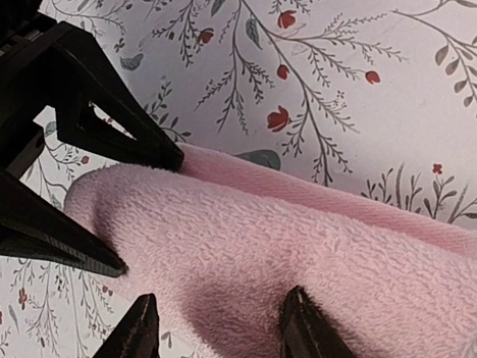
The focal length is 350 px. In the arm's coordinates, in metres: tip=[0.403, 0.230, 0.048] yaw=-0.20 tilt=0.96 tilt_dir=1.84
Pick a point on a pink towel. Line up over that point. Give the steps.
Pink towel: pixel (220, 252)
Where the gripper would land: (221, 308)
Offset right in the image ≈ 0.001 m
Offset up in the image ≈ 0.016 m
Image right, in the arm's axes = (cos(yaw), sin(yaw)) = (cos(-0.20), sin(-0.20)) = (0.980, -0.199)
Image up, in the arm's axes = (-sin(yaw), cos(yaw)) = (0.199, 0.980)
Move = offset right · image right + offset up · image up = 0.001 · (0.980, -0.199) + 0.016 · (0.199, 0.980) = (0.004, 0.015) m
New position = tip + move = (0.403, 0.230) + (0.004, 0.015) = (0.407, 0.245) m
Length of the move = √(0.004² + 0.015²) = 0.016 m
Lined up to begin with (within 0.02 m)? 0.016 < 0.02, so yes
